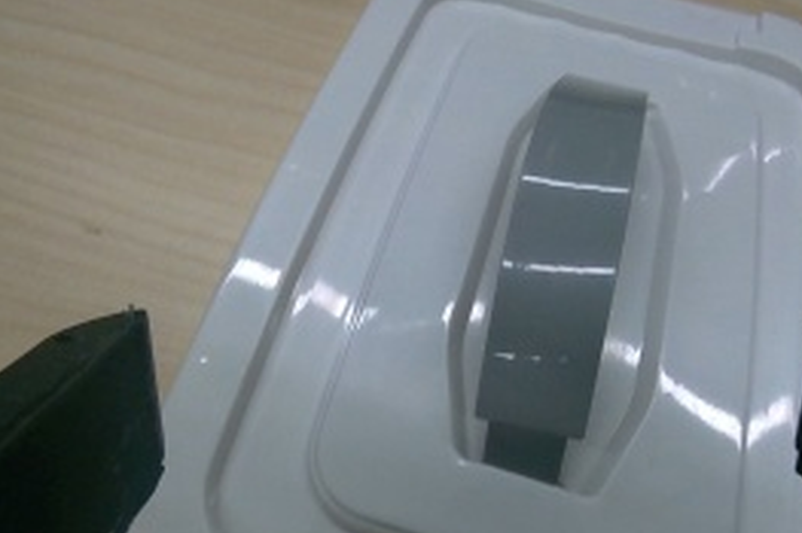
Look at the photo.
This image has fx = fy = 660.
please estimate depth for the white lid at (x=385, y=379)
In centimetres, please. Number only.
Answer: 15.8
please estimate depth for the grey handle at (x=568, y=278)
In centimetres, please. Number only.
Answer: 13.9
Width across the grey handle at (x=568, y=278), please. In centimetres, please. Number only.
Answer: 2.4
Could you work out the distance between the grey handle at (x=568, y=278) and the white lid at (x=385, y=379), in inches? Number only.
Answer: 2.0
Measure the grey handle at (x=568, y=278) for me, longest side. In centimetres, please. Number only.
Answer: 8.9
